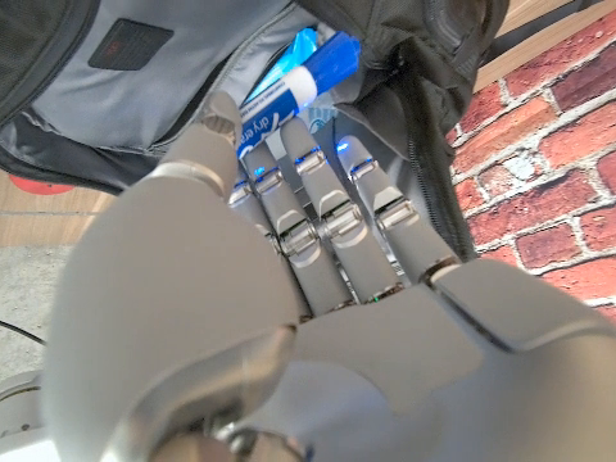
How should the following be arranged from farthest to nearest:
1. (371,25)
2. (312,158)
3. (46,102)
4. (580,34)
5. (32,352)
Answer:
(32,352), (580,34), (46,102), (371,25), (312,158)

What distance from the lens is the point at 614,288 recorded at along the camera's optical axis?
0.47 meters

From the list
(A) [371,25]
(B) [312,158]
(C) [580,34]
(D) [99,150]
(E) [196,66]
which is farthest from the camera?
(C) [580,34]

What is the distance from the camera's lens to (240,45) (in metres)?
0.27

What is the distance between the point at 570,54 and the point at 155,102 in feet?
2.11

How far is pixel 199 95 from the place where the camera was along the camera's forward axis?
298 millimetres

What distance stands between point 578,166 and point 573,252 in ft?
0.44

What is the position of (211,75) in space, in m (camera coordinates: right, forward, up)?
(-0.097, 0.286, 0.143)

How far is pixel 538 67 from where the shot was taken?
1.708ft

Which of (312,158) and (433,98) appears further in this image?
(433,98)

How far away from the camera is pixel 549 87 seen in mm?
512

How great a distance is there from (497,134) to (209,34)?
0.55 m

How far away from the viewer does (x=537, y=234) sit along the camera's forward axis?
0.53m

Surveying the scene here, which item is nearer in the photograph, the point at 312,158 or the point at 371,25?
the point at 312,158

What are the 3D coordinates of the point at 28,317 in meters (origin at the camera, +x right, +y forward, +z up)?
(-0.620, 0.615, -0.177)

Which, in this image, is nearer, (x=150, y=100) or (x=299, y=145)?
(x=299, y=145)

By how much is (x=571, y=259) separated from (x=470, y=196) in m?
0.19

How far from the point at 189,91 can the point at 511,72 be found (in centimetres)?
58.0

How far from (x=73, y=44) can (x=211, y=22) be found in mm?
98

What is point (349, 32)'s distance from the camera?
18.3 cm

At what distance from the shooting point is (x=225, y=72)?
284 mm

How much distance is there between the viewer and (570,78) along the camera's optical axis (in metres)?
0.49

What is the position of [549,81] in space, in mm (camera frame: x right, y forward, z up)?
(420, 512, 238)
